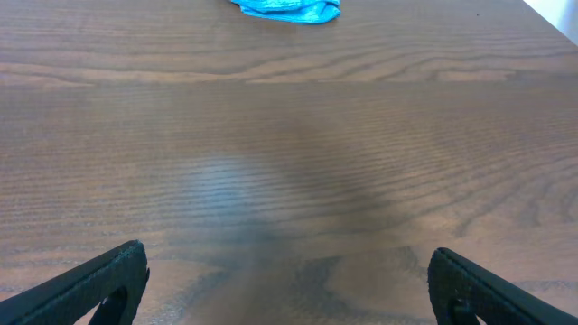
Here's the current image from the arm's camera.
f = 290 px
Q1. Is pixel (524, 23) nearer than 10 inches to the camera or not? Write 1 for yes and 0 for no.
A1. 0

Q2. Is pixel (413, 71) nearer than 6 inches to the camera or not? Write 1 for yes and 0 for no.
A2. 0

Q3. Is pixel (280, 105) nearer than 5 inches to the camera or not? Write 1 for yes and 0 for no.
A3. 0

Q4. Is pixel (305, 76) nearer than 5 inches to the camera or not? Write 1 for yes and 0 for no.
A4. 0

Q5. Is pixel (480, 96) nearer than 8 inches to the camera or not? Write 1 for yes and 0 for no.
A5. 0

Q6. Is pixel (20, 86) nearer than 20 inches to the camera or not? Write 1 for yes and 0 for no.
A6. 1

